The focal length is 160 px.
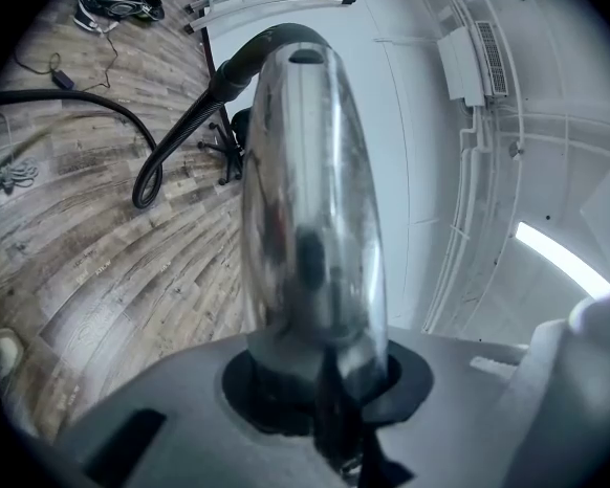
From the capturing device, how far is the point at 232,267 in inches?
52.20

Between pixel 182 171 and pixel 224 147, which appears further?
pixel 224 147

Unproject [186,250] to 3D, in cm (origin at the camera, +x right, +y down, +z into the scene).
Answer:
(-74.5, 4.3, 87.9)

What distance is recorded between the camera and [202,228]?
1.068 meters

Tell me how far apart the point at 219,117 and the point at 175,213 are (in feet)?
4.638

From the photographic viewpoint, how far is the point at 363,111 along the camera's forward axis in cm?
143.5

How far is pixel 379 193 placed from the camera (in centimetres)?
191.9

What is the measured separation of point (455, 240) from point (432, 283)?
149.6 cm

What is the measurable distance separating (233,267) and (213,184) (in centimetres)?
75.5

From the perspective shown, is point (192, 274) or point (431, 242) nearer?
point (192, 274)

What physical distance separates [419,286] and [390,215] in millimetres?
1970

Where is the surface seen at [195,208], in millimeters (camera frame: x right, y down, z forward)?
(-794, -250, 1023)

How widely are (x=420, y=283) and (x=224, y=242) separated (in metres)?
3.551

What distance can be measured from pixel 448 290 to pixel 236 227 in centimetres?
344.1

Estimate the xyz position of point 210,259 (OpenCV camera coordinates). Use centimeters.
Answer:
(-69.6, 11.1, 108.1)

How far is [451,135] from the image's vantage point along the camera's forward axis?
1.428 meters

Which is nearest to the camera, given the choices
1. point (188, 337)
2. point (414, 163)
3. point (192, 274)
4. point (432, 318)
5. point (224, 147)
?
point (188, 337)

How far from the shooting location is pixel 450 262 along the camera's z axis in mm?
1981

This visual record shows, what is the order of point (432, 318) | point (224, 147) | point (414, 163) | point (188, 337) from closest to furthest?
point (188, 337), point (224, 147), point (414, 163), point (432, 318)

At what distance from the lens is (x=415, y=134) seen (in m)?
1.510

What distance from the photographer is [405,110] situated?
1373 millimetres

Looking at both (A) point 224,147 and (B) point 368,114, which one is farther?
(B) point 368,114

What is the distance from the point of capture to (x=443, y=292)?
2268 millimetres
